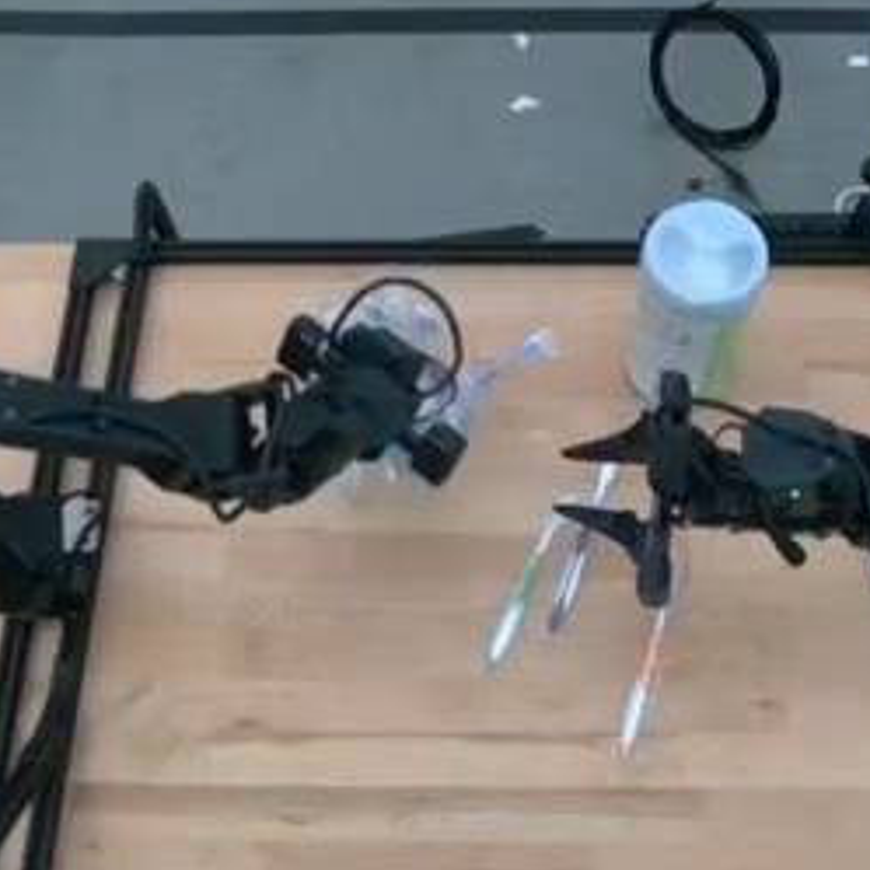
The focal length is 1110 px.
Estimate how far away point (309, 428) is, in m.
0.800
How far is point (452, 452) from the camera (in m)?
0.910
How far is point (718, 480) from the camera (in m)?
0.824
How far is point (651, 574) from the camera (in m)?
0.805
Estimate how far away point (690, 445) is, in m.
0.785
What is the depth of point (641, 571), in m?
0.807
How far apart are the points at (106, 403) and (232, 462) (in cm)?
9.5
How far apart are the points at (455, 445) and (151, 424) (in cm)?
24.5
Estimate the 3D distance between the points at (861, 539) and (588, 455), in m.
0.218
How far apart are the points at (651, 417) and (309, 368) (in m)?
0.292
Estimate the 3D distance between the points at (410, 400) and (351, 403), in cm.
14.0
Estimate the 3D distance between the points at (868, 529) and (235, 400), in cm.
46.9
